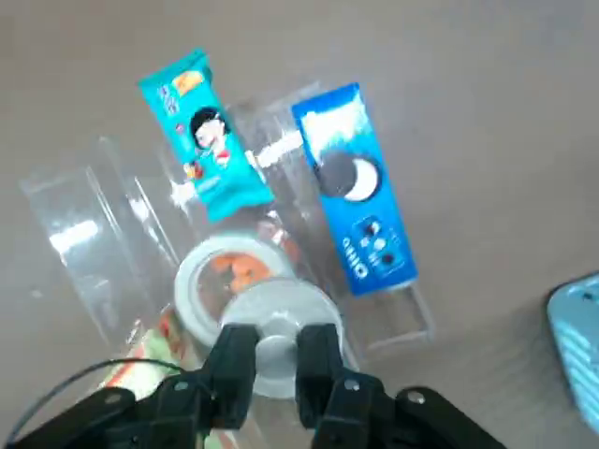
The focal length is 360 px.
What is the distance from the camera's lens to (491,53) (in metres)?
0.37

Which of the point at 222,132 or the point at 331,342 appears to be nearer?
the point at 331,342

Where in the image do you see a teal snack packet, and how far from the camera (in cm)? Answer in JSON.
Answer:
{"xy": [200, 136], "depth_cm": 26.6}

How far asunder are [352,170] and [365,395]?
0.752ft

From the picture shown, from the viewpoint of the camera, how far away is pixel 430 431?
0.09m

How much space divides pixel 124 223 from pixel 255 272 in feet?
0.81

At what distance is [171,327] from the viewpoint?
25.4 cm

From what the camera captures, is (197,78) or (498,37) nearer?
(197,78)

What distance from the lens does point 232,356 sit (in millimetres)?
124

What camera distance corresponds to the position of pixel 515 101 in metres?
0.37

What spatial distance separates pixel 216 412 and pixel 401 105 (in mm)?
349

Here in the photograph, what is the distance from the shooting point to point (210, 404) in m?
0.11

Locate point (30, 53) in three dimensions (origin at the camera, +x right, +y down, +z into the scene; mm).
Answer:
(-293, -188, 387)

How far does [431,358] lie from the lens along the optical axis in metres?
0.41

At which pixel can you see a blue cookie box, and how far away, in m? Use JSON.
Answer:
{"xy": [360, 192], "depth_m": 0.306}

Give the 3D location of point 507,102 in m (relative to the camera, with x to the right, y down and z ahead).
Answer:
(0.212, -0.130, 0.371)

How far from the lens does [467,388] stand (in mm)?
409

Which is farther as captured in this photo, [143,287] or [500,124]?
[143,287]

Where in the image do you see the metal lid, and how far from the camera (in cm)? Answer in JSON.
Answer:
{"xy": [281, 304], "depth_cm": 15.5}

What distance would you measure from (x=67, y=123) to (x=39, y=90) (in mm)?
45

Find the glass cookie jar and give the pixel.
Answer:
(223, 273)
